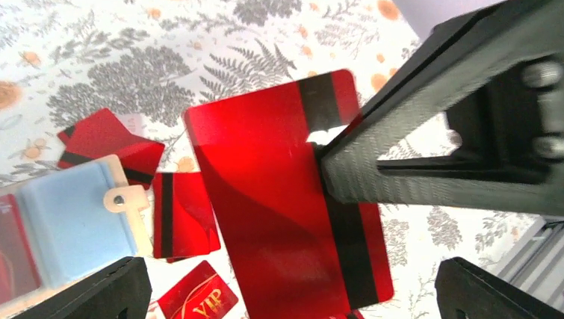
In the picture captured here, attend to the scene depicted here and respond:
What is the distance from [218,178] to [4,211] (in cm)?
27.8

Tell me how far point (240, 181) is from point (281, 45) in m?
0.389

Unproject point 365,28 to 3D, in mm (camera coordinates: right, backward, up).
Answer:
(139, -531, 217)

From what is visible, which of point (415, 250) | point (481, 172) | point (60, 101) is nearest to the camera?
point (481, 172)

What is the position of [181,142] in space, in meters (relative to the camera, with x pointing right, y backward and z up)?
(-0.111, -0.358, 0.019)

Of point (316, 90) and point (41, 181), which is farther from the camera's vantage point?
point (41, 181)

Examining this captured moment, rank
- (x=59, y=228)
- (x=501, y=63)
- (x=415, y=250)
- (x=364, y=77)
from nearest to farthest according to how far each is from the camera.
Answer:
1. (x=501, y=63)
2. (x=59, y=228)
3. (x=415, y=250)
4. (x=364, y=77)

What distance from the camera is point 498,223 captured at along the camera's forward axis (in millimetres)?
475

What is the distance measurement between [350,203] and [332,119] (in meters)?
0.029

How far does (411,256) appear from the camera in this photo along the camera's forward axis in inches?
15.88

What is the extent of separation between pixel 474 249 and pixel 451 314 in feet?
1.403

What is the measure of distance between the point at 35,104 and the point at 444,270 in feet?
1.252

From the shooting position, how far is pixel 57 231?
28.1 cm

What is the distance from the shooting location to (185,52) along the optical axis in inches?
15.78

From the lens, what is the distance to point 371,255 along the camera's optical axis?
11.1cm

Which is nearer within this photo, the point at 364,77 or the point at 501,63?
the point at 501,63

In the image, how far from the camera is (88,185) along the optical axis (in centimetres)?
30.1

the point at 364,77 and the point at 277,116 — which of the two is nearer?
the point at 277,116

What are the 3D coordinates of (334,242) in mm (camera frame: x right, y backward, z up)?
(18, -109, -28)

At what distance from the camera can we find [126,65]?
1.209 feet

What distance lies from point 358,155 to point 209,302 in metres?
0.271

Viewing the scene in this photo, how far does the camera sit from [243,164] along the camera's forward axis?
103 mm

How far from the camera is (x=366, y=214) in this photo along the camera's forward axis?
0.355ft
